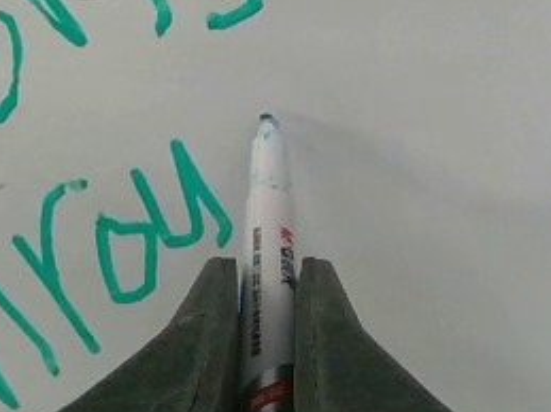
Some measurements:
How far is the point at [403, 345] from me, looking through this camera? Answer in millimeters. Just the number. -> 215
Which would the camera see as farther away: the point at [266, 145] or the point at [418, 311]? -> point at [418, 311]
Estimate depth: the point at [460, 81]. Answer in millimeters. Just the number. -> 190
How much is the distance from the point at [460, 81] to the point at [418, 311]? Answer in millimeters. Just the number. -> 60
What's the range from the camera to the point at [320, 119]? Answer in millimeters. Just the number. -> 194
Can you measure the point at [103, 52] to the point at [320, 119]? Answer in millimeters. Just the number. -> 52
